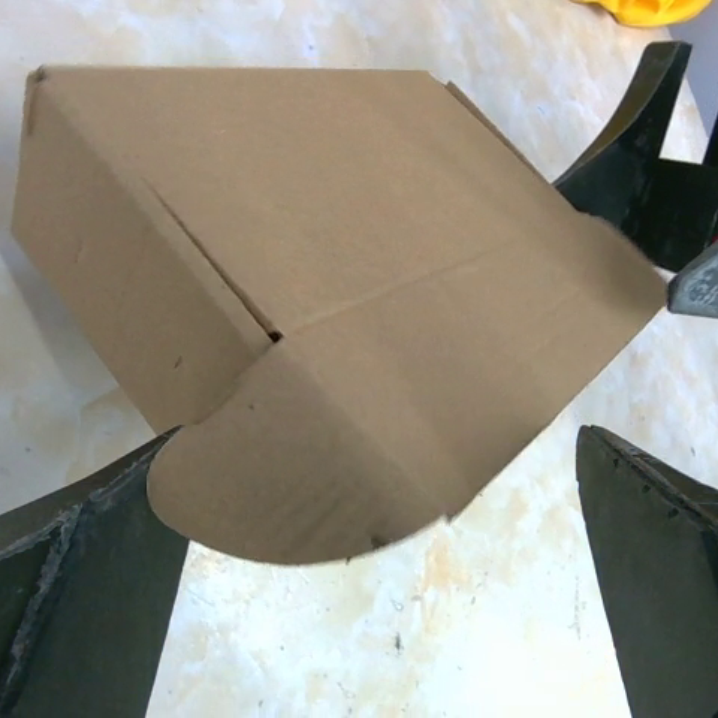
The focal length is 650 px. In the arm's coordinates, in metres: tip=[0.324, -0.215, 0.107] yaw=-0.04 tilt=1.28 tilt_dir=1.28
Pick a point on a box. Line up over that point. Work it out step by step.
Box: pixel (352, 299)
Where the gripper would land: (387, 442)
Error right in the image ≈ -0.014 m
Error up in the image ≈ 0.030 m
Image right, in the arm's axes = (cos(yaw), sin(yaw)) = (cos(-0.04), sin(-0.04)) = (0.999, -0.040)
Image up, in the arm's axes = (-sin(yaw), cos(yaw)) = (0.040, 0.999)
Move = error right * image right + error up * image up = -0.014 * (0.999, -0.040) + 0.030 * (0.040, 0.999) = (-0.013, 0.031) m
New position = tip + move = (0.324, -0.215) + (-0.013, 0.031) = (0.311, -0.184) m
Length of the move = sqrt((-0.013)^2 + 0.031^2) = 0.034 m
Lined up before moving (within 0.02 m)? 0.034 >= 0.02, so no
